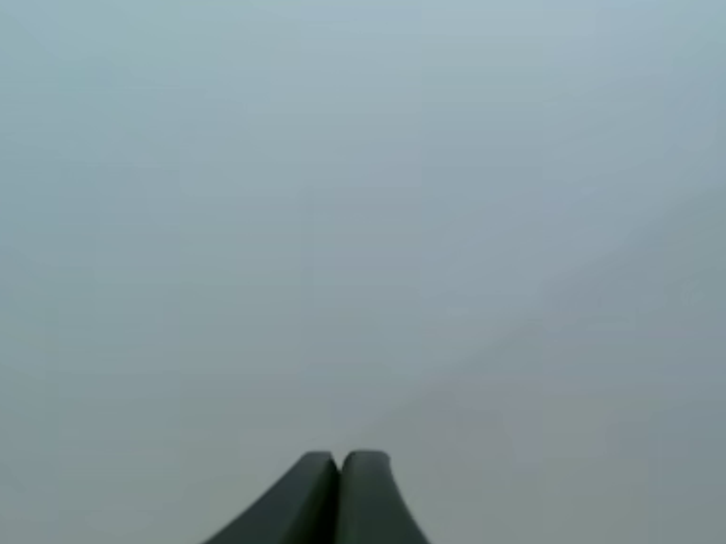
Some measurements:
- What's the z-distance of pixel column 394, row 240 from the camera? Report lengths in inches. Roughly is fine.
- Its depth is about 19 in.
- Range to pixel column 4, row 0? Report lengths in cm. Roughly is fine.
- I'd say 52 cm.
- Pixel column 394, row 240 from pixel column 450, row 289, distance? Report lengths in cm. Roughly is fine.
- Just about 5 cm.
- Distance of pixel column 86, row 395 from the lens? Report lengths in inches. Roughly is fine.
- Close to 22 in.
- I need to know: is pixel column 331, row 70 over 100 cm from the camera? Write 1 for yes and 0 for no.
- 0
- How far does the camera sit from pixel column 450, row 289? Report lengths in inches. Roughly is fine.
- Somewhere near 19 in.
